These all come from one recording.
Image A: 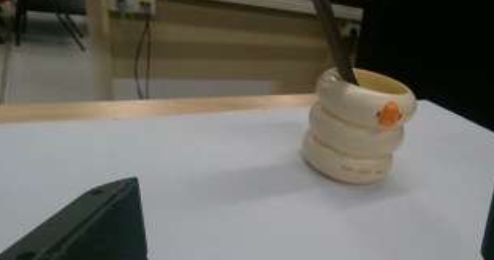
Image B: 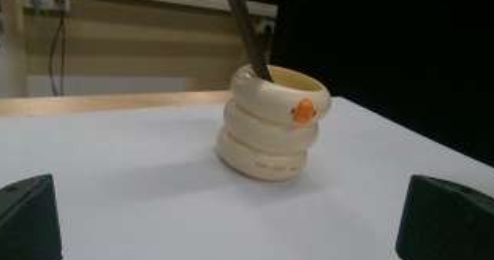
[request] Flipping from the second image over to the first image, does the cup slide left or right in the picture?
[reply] right
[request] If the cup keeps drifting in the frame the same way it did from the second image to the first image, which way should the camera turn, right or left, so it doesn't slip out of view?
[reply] right
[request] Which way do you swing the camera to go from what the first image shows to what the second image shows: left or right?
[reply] right
